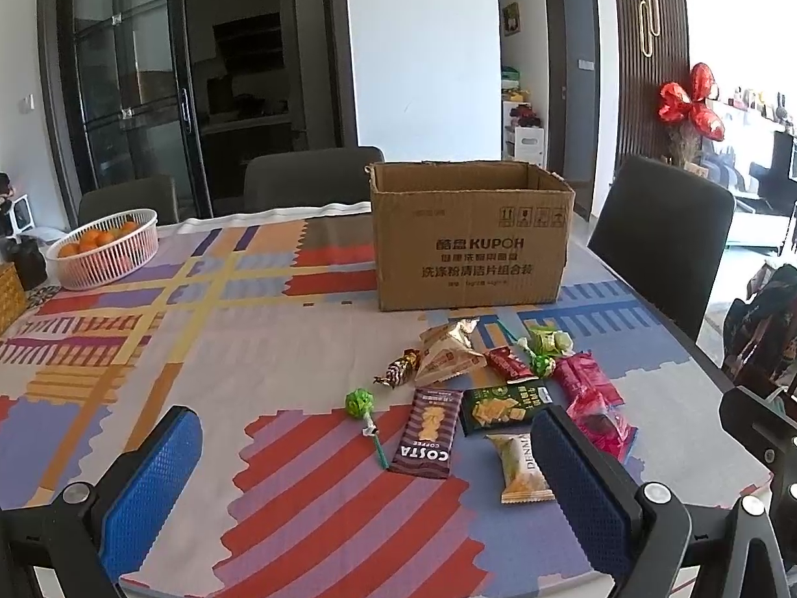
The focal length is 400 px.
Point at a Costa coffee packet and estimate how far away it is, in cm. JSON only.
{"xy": [422, 454], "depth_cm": 29.4}
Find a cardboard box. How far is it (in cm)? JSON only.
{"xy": [462, 234], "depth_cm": 42.7}
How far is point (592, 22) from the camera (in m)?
2.33
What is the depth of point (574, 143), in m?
3.19
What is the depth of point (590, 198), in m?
2.81
